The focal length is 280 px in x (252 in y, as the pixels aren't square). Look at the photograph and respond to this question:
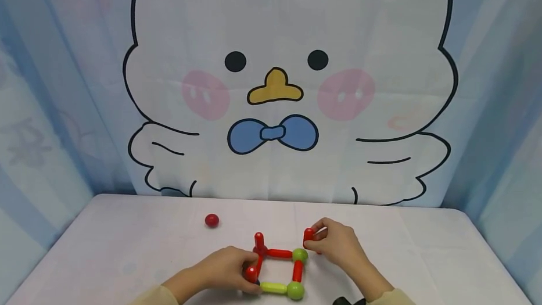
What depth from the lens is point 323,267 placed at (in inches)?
23.06

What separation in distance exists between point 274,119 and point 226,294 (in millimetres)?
425

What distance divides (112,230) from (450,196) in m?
0.869

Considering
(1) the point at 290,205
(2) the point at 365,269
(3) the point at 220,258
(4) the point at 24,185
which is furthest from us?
(1) the point at 290,205

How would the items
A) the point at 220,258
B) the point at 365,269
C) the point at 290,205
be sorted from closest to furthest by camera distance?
the point at 365,269 → the point at 220,258 → the point at 290,205

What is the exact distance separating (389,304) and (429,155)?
404 mm

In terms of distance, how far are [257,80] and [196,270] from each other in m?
0.416

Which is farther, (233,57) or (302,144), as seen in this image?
(302,144)

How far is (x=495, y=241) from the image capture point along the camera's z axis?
0.646 m

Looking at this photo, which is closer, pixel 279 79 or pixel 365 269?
pixel 365 269

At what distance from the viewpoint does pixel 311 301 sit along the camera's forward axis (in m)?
0.521

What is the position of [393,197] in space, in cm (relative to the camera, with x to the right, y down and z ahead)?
(31.9, 13.1, 75.1)

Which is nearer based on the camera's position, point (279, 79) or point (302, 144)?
point (279, 79)

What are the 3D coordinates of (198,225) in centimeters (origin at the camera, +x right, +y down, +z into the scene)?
(-18.0, 20.0, 67.4)

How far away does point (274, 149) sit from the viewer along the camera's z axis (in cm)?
69.9

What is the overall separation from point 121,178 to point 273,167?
0.418 meters

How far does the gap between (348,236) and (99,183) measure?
68.1 cm

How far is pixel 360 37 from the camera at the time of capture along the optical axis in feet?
1.795

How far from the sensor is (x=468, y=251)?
63.9cm

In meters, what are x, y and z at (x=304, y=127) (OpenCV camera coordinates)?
(0.077, -0.062, 0.663)

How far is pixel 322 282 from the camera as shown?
1.826ft

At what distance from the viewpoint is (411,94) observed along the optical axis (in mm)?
598

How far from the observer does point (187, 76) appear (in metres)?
0.590
